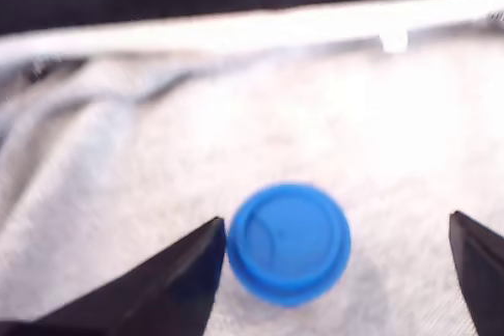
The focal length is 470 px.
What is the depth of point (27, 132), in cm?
18.4
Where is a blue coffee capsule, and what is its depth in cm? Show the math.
Position in the image: (288, 242)
Endpoints: (245, 287), (333, 199)
Apparent size = √((333 − 245)² + (287 − 199)²) = 124 px
Actual size ≈ 3.7 cm
Distance from the camera = focal length × actual size / apparent size = 470 × 3.7 / 124 = 14.0 cm
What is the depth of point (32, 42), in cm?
18.7
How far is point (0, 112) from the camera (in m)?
0.181
